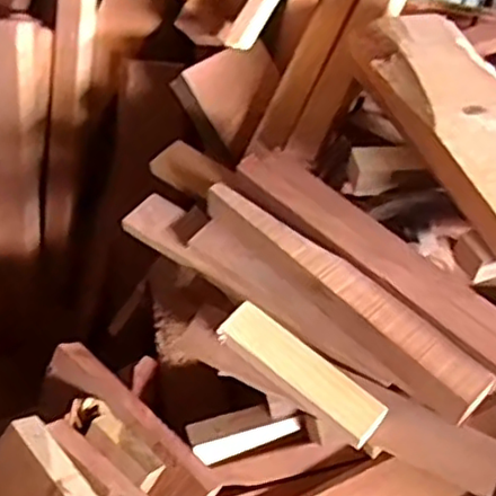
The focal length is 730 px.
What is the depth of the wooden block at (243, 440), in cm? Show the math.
Opposite edges: (191, 448), (298, 416)
True size ≈ 15.2 cm
Apparent size = √((298 - 191)² + (448 - 416)²) = 112 px
Depth = focal length × true size / apparent size = 730 × 15.2 / 112 = 99.1 cm
